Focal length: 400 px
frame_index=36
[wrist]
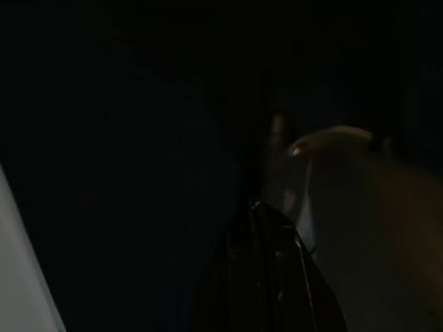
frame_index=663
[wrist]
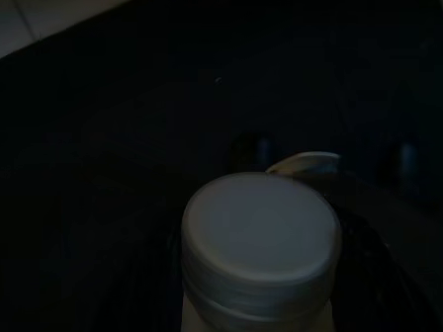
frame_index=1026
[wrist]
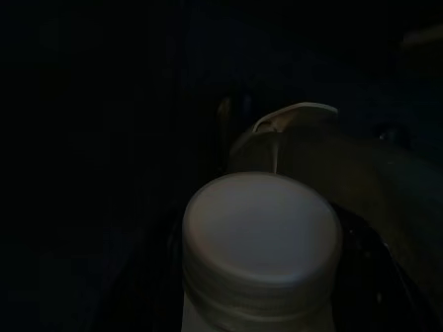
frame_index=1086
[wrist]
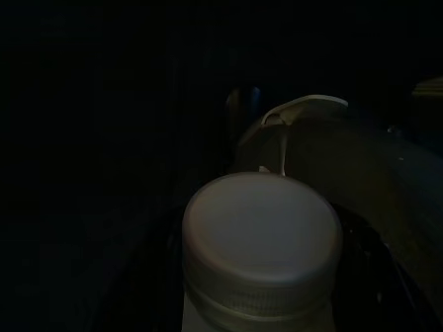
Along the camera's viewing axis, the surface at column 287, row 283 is 3.1 inches out.
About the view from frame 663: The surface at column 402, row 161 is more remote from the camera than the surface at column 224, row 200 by 18.3 inches.
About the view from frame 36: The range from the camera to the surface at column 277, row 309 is 2.9 inches.
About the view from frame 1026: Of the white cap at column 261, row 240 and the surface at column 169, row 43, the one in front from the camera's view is the white cap at column 261, row 240.
